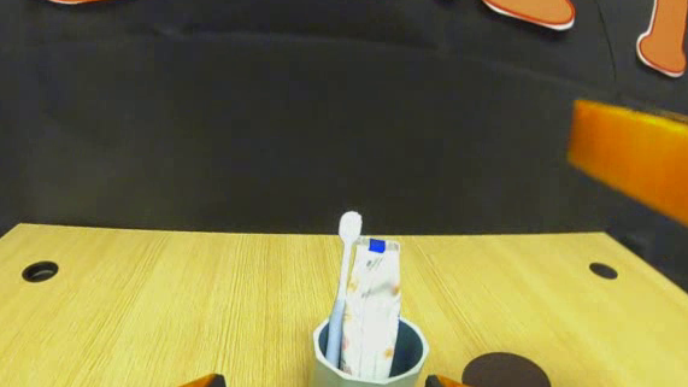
Verify: the spot at [609, 242] has smaller depth from the camera than the wooden desktop seen at [134, 327]. Reply YES or NO. NO
please estimate depth for the dark round coaster seen at [505, 381] The camera is 32.4 centimetres from the dark round coaster seen at [505, 381].
Which one is more distant from the lens: the spot at [656, 228] or the spot at [71, 15]? That's the spot at [656, 228].
From where the camera sits, does the spot at [330, 374] lie nearer than the spot at [292, 234]? Reply YES or NO. YES
What depth would a depth sensor at the camera report for the spot at [200, 264]? Estimated at 48.4 centimetres.
Give me the range from the camera to the spot at [89, 124]. Approximately 44.6 centimetres.
